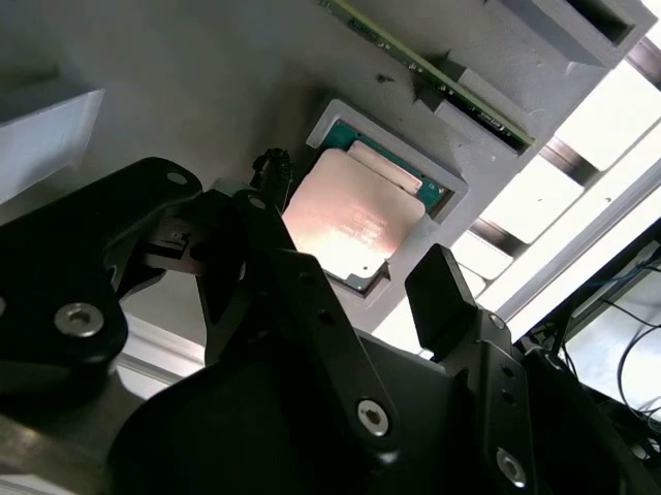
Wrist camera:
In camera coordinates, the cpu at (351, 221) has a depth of 14.6 centimeters.
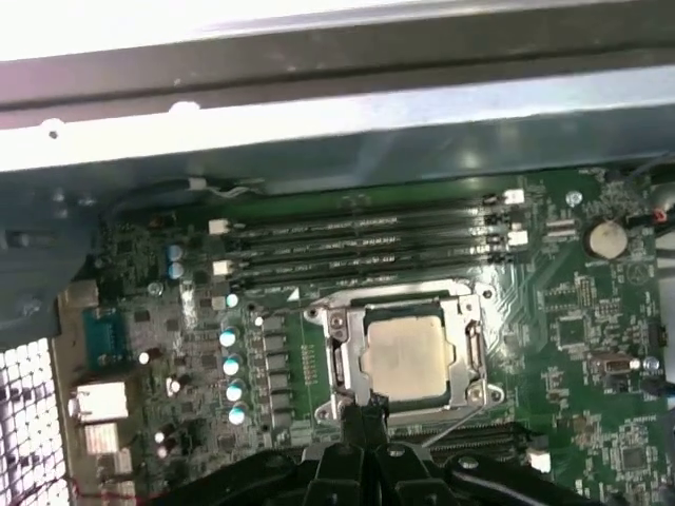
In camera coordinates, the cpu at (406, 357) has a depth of 21.8 centimeters.
